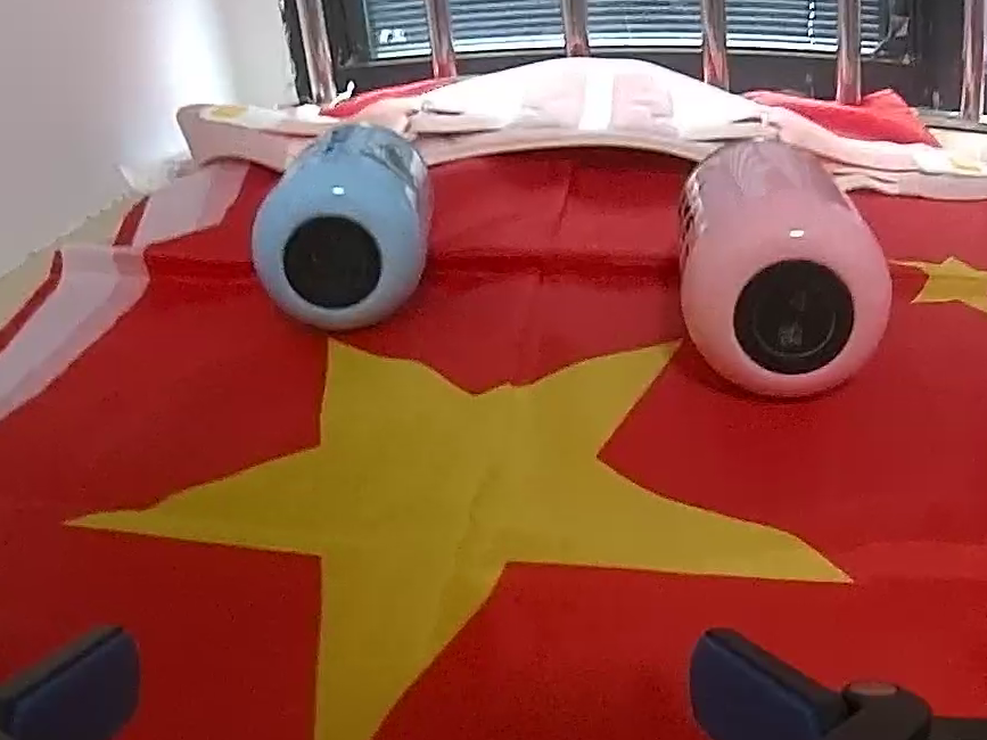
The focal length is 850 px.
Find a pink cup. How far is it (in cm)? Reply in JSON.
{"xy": [784, 272], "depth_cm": 26.8}
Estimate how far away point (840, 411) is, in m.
0.287
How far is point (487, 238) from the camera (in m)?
0.450
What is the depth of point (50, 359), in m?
0.420
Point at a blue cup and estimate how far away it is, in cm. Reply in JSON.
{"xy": [342, 230], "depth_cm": 36.1}
